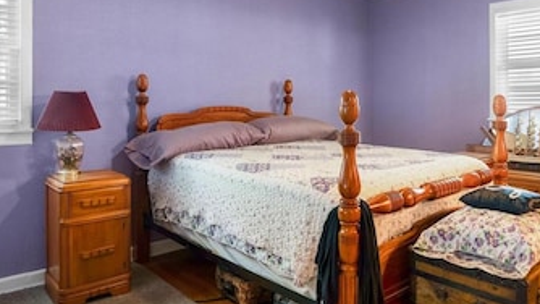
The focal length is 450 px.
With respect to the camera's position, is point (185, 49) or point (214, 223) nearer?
point (214, 223)

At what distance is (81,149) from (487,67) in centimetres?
360

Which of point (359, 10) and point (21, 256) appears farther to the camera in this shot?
point (359, 10)

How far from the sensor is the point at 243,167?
2.68m

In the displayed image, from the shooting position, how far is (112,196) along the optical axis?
3016 mm

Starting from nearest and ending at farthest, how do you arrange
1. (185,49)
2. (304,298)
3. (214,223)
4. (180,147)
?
(304,298) < (214,223) < (180,147) < (185,49)

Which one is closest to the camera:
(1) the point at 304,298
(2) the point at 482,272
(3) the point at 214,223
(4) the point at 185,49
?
(2) the point at 482,272

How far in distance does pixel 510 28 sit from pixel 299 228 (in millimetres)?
3220

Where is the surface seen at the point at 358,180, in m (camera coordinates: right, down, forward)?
(0.37, 0.11, 1.85)

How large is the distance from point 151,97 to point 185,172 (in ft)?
3.03

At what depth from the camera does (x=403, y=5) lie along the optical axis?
16.1ft

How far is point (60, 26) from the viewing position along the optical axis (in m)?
3.25

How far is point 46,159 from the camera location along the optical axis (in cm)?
330

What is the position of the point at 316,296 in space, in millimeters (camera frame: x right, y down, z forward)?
(215, 634, 2064)

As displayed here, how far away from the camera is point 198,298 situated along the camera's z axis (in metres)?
3.03

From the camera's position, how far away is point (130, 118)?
3.64m

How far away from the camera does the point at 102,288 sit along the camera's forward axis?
302 centimetres

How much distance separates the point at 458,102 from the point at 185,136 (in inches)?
111

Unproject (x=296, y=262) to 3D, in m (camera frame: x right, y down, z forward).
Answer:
(0.13, 0.50, 2.13)

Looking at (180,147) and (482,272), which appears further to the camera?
(180,147)

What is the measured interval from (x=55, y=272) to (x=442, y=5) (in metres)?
4.13

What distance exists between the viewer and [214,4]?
156 inches

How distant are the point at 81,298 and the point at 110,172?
2.69 ft
